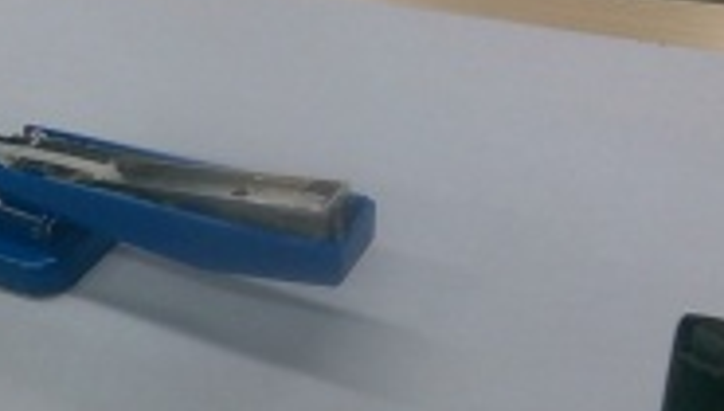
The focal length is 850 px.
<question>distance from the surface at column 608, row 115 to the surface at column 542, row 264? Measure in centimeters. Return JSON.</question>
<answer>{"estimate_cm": 8.9}</answer>
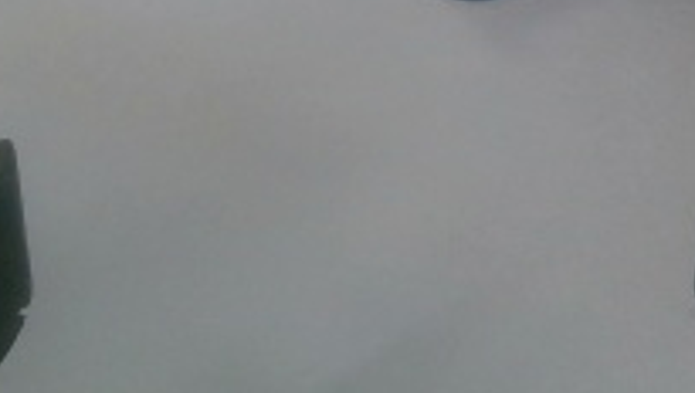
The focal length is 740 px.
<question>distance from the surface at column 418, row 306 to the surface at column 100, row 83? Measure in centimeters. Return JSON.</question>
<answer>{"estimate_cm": 11.7}</answer>
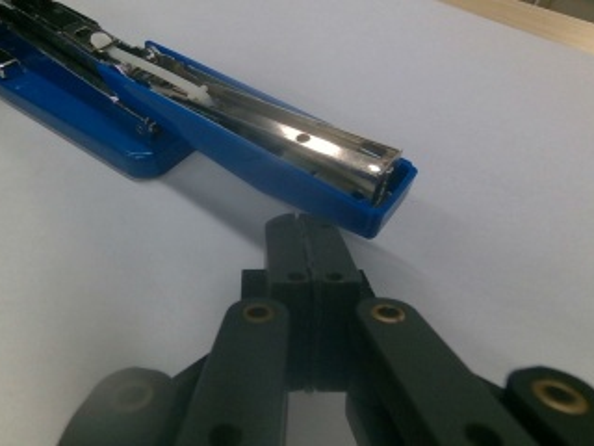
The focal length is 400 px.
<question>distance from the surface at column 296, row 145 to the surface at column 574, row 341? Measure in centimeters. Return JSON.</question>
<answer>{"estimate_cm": 10.1}</answer>
